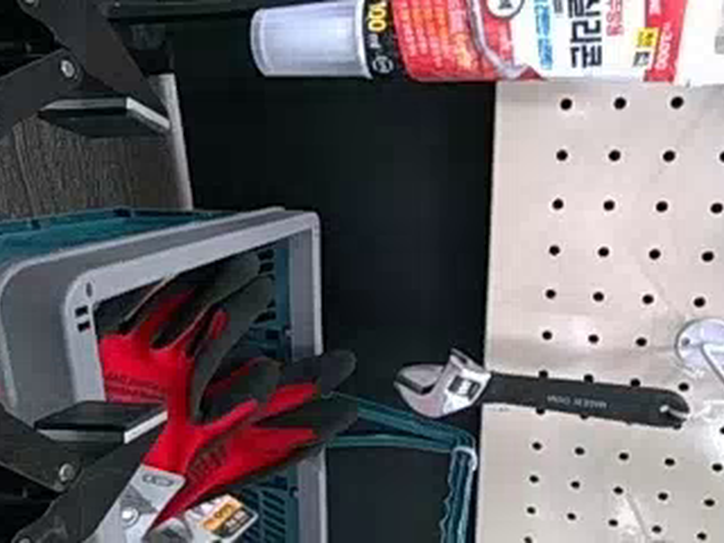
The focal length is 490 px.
Which is farther out, the surface at x=469, y=35 or the surface at x=444, y=290?
Answer: The surface at x=444, y=290.
Of the surface at x=265, y=512 and the surface at x=507, y=315, which one is farther from the camera?
Answer: The surface at x=265, y=512.
How much distance separates the camera from the surface at x=311, y=372 in inches?
Answer: About 15.4 in.
Can you tell if the surface at x=295, y=487 is more than 9 in away from the camera?
Answer: Yes.
Can you tell how far the surface at x=369, y=145 is from the camera in inches?
Answer: About 14.8 in.
How much is the distance from the surface at x=507, y=315 to the surface at x=369, y=145 in inches?
Answer: About 6.5 in.
